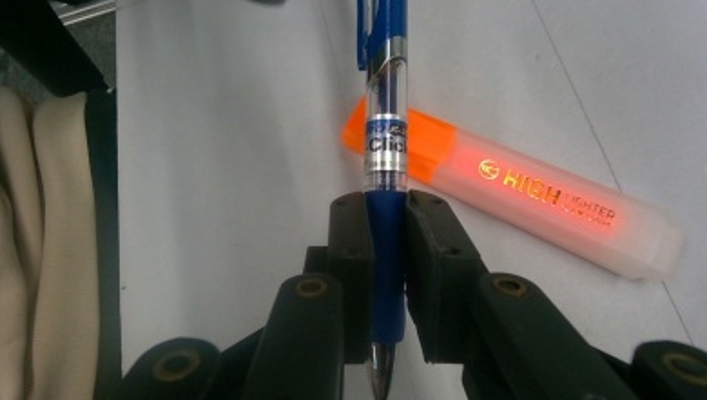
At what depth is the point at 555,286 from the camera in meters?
0.138

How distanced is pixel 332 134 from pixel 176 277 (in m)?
0.087

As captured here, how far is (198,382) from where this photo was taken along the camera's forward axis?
5.1cm

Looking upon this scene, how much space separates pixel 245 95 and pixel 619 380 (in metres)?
0.171

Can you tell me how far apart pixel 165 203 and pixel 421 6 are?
145 mm

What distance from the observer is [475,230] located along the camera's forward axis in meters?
0.148

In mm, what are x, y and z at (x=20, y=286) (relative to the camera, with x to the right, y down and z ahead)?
(-193, 51, 224)

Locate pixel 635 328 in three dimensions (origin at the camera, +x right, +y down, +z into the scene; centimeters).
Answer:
(9.4, 4.3, 13.1)

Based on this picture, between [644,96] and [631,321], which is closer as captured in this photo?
[631,321]

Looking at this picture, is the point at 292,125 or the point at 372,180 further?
the point at 292,125

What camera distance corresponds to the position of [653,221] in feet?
0.415

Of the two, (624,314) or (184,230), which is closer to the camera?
(624,314)

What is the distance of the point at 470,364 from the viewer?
72mm

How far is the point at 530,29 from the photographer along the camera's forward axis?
0.557 feet

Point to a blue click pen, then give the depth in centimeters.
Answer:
[385,95], 9.3 centimeters

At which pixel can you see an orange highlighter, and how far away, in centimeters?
(528, 198), 13.4 centimeters

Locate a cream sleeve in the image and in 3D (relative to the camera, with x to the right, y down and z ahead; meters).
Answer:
(22, 257), at (-0.203, 0.036, 0.237)

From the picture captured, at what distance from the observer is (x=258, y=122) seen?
175mm

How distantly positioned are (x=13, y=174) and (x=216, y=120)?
0.581ft

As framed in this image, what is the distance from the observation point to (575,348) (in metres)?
0.054
